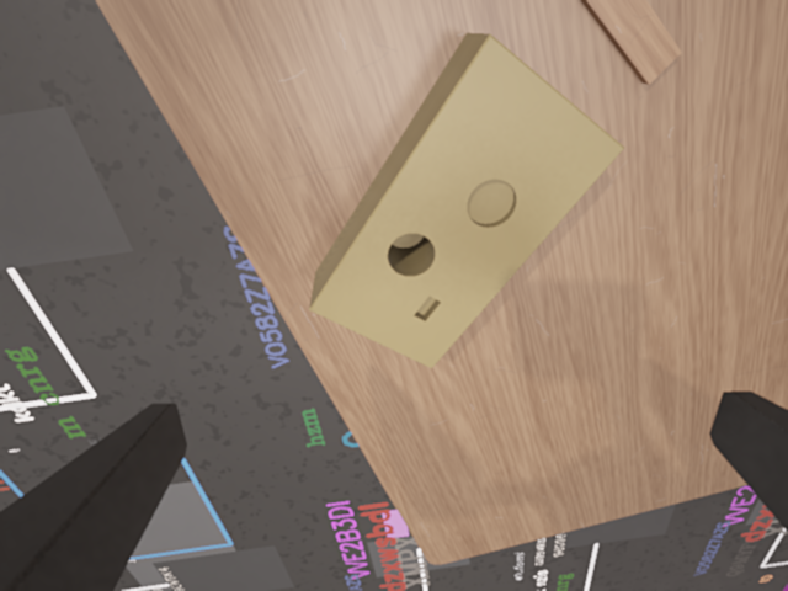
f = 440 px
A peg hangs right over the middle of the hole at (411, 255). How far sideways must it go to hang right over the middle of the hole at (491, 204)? 3 cm
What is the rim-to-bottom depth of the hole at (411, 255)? 2 cm
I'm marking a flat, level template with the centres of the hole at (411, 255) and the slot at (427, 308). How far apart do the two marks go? 2 cm
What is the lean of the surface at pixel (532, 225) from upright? 90 deg
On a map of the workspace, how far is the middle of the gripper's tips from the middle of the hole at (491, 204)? 3 cm
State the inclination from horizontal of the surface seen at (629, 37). 0 deg
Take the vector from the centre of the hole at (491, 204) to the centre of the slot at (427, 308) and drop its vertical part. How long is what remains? 4 cm
